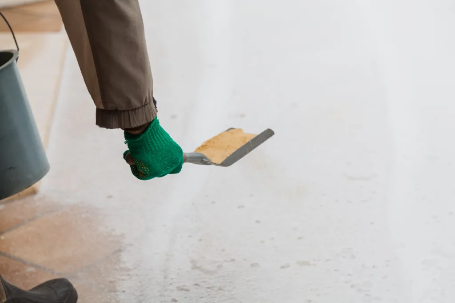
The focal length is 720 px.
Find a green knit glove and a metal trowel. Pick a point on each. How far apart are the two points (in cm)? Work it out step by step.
Green knit glove: pixel (153, 152), depth ≈ 113.3 cm
Metal trowel: pixel (232, 155), depth ≈ 140.1 cm
Offset in the image plane ≈ 12.7 cm
Depth offset = 140.1 - 113.3 = 26.8 cm
Straight-line distance = √(offset in the image plane² + depth offset²) = √(12.7² + 26.8²) = 29.7 cm
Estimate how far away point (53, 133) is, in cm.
180.0
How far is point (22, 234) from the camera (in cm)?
144.8
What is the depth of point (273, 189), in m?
1.553
